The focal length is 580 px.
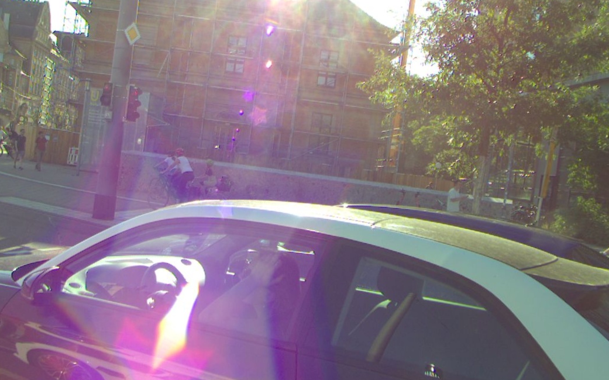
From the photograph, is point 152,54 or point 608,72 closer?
point 608,72

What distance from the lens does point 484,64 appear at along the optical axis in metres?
9.36

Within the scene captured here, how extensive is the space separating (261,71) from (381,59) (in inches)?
1087

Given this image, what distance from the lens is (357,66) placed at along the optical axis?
3879 centimetres

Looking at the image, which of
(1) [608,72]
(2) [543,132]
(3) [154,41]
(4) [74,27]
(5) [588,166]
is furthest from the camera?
(3) [154,41]

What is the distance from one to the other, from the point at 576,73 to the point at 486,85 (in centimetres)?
151

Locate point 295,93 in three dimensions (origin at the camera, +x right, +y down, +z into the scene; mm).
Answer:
(-701, -6117, 38180)

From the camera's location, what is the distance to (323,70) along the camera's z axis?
37.4 meters

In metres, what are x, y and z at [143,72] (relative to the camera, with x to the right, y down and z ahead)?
(-10.63, -7.43, 36.76)

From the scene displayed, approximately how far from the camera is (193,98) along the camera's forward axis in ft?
120

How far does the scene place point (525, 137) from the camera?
9.78m

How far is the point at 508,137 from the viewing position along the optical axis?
10.4 meters

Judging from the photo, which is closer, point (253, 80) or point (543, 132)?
point (543, 132)

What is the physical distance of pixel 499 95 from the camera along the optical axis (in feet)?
33.9

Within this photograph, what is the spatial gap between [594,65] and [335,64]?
3013 cm

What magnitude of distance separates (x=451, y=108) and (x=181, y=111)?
28.7m

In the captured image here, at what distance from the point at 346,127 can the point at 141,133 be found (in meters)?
15.4

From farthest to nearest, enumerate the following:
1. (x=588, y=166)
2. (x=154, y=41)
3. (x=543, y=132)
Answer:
(x=154, y=41), (x=588, y=166), (x=543, y=132)

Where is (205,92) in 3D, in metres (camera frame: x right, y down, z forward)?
(-6.45, -6.05, 36.68)

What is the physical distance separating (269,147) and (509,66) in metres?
28.8

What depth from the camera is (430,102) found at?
10.4 metres

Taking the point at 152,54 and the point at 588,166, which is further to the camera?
the point at 152,54

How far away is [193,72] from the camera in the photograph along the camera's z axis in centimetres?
3651
